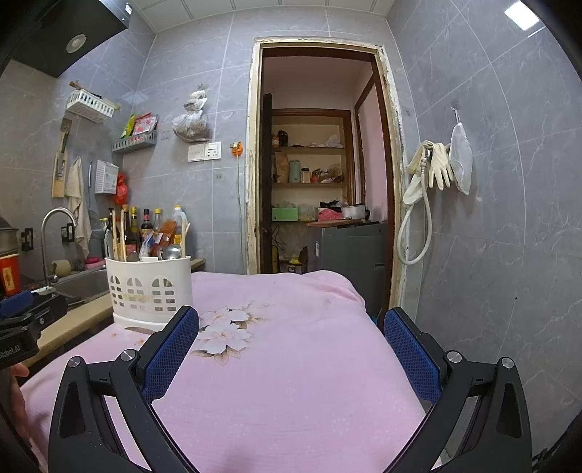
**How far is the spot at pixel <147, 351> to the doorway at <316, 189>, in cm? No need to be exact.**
Estimated: 232 cm.

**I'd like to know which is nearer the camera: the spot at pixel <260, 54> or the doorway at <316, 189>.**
The spot at pixel <260, 54> sits closer.

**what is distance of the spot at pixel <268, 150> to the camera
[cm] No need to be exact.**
I'd say 179 cm.

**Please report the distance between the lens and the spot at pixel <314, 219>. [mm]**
It's roughly 2186 mm from the lens.

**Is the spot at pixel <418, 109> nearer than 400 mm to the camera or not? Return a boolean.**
False

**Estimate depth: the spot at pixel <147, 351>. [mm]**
Maybe 68 mm.

